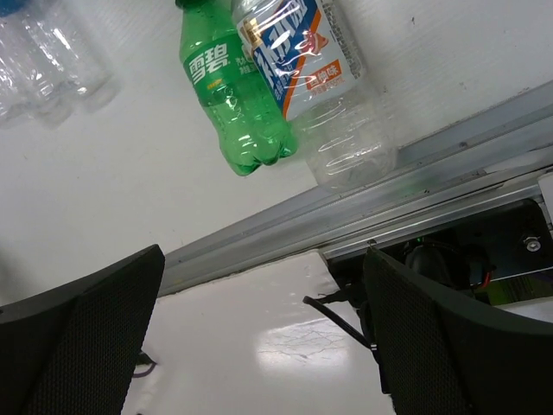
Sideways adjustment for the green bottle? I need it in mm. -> 26 mm left
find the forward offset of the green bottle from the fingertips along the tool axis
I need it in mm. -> 144 mm
